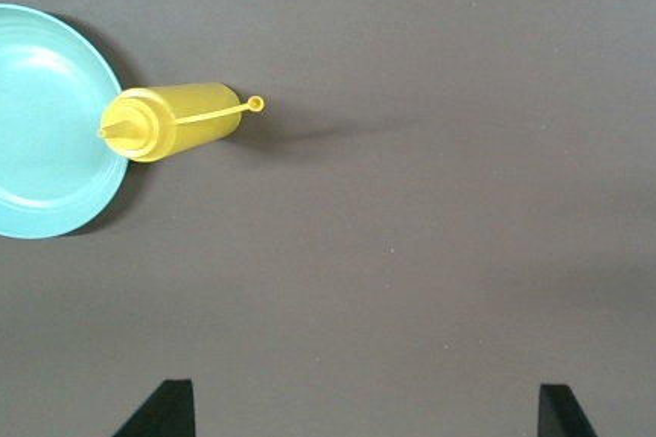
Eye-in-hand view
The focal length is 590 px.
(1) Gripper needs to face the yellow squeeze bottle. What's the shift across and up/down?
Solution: 5.9 inches to the left / 2.9 inches up
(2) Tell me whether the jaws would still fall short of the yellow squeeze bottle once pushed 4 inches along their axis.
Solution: yes
